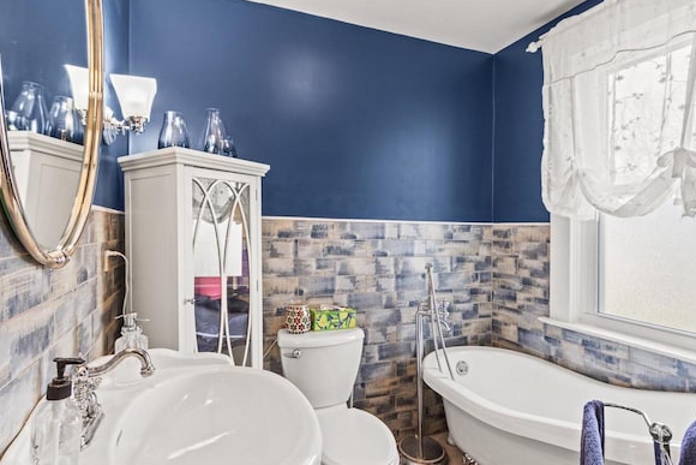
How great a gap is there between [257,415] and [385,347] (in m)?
1.41

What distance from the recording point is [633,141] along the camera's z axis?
5.70 ft

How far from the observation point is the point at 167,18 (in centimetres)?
195

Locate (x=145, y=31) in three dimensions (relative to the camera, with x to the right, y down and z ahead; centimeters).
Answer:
(-100, -99, 192)

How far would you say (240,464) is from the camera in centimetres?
93

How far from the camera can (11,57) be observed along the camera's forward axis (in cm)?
68

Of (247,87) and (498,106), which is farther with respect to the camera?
(498,106)

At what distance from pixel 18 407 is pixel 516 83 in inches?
109

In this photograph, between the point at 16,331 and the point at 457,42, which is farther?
the point at 457,42

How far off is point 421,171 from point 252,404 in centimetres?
181

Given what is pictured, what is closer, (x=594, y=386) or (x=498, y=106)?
(x=594, y=386)

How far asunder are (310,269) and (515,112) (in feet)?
5.38

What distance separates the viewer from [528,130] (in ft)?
7.87

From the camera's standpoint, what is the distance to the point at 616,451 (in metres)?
1.28

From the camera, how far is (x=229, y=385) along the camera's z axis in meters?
1.16

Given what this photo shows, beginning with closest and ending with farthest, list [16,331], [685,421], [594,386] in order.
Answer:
[16,331] < [685,421] < [594,386]

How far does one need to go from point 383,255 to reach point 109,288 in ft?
4.70

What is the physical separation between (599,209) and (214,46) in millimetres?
2090

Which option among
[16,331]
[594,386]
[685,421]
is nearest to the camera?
[16,331]

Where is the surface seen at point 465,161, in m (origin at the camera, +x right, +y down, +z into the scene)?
(0.78, -0.47, 2.62)

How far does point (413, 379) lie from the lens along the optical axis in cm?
245

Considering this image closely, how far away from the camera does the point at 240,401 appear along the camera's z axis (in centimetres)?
111

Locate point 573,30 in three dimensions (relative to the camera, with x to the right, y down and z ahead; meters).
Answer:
(1.15, -1.03, 1.99)
